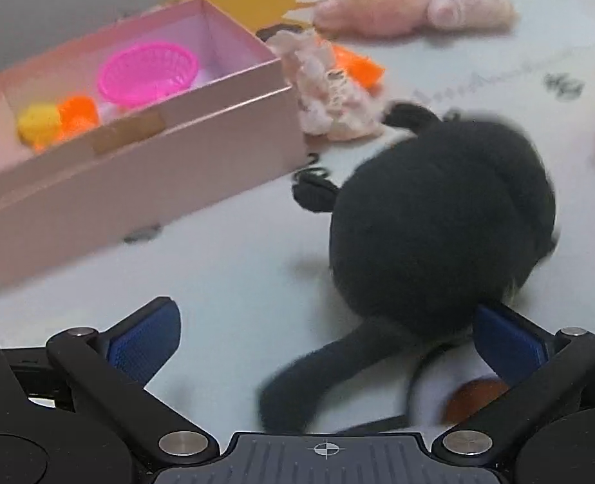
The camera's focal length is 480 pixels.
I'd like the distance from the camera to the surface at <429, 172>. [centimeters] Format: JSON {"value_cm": 13.8}
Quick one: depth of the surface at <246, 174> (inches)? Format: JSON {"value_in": 10.2}
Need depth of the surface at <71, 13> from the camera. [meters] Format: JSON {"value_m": 1.027}
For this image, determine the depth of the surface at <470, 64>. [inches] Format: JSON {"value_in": 13.1}
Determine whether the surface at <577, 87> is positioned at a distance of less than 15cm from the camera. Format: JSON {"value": false}
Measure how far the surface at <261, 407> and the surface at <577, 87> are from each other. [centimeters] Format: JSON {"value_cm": 29.0}
